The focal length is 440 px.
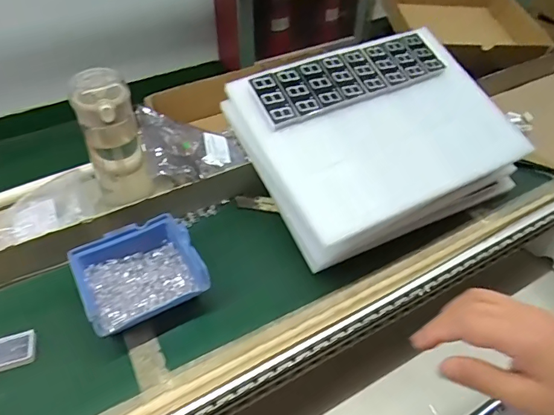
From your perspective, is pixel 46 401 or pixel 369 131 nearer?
pixel 46 401

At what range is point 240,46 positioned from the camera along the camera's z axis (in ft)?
7.12

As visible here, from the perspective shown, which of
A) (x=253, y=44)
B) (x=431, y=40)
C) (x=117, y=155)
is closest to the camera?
(x=431, y=40)

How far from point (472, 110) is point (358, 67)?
0.14 metres

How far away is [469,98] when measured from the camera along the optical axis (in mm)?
504

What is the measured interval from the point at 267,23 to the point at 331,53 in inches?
76.46

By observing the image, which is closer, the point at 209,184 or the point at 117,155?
the point at 209,184

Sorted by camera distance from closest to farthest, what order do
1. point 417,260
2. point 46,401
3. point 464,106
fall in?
point 46,401, point 417,260, point 464,106

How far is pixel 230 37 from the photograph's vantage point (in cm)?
216.5

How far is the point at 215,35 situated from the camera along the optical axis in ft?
7.39

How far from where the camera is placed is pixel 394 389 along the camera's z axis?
0.47 metres

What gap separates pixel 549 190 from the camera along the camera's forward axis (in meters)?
0.53

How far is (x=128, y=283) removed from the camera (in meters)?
0.42

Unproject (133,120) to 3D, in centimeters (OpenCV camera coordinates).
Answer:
(-19.3, -11.7, 59.7)

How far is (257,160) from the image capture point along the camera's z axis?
1.487ft

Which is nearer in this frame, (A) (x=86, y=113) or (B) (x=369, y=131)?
(B) (x=369, y=131)

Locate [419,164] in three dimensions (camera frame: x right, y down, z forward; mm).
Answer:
(146, -43, 452)

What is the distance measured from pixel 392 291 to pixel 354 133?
0.17 m

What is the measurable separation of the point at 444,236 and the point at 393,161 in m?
0.11

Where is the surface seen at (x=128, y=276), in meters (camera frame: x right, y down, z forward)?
(-0.142, 0.066, 0.423)

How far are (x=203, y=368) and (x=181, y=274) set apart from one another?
0.09m

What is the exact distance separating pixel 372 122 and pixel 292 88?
9.4 centimetres

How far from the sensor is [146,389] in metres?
0.35
